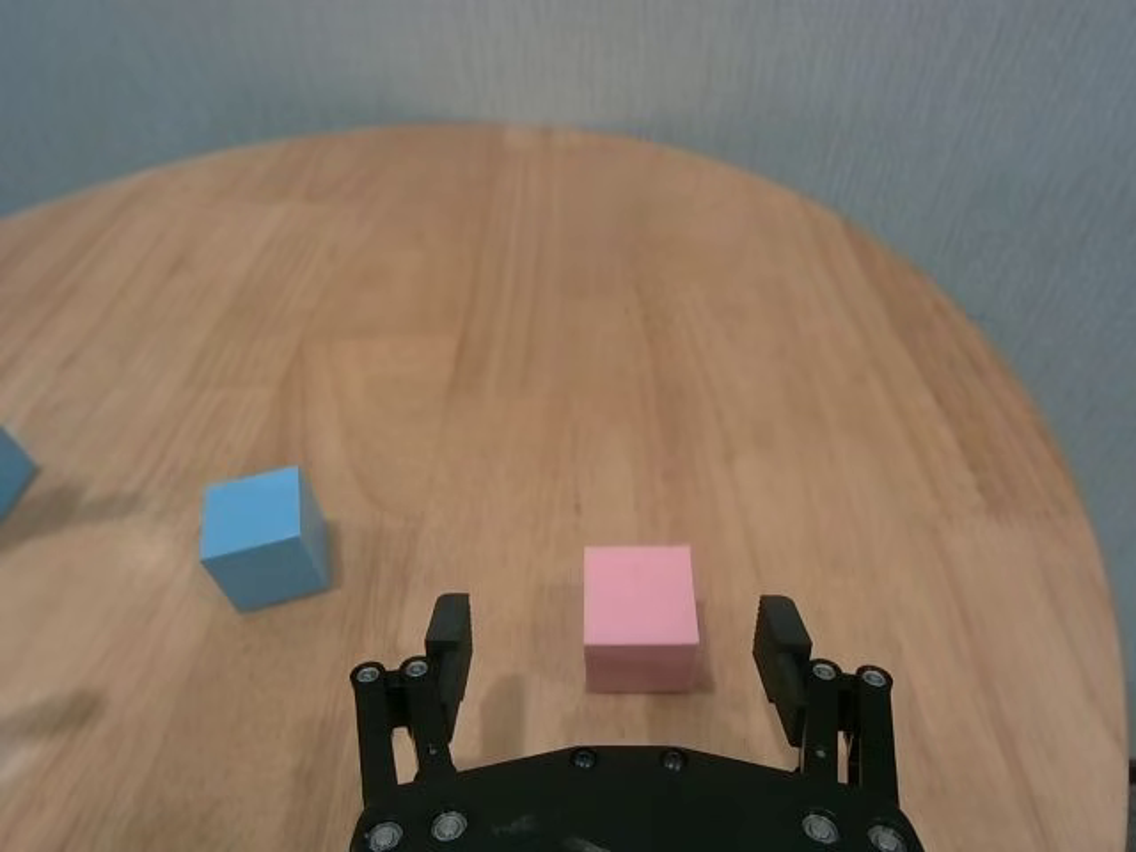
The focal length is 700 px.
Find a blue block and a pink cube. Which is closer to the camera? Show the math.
Blue block: at (261, 522), depth ≈ 21.4 cm
Pink cube: at (641, 616), depth ≈ 18.4 cm
Compare the depths: 18.4 < 21.4
Answer: pink cube
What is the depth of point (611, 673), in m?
0.19
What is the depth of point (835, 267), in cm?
34.4
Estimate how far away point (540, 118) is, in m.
0.48
